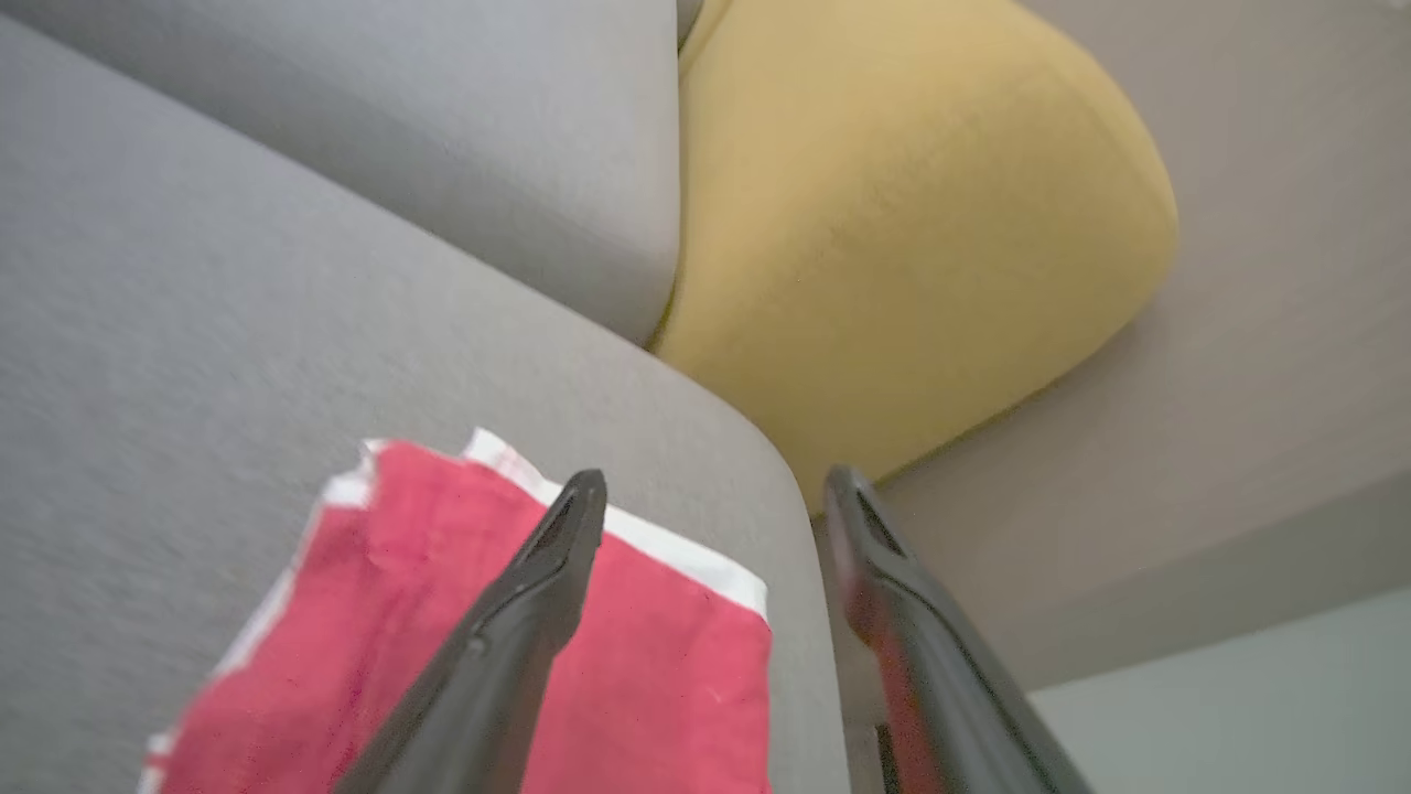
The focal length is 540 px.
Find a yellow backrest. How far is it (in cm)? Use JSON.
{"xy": [905, 244], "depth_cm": 41.5}
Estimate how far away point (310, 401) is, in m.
0.208
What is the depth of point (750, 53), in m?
0.645
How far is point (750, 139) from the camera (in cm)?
52.2
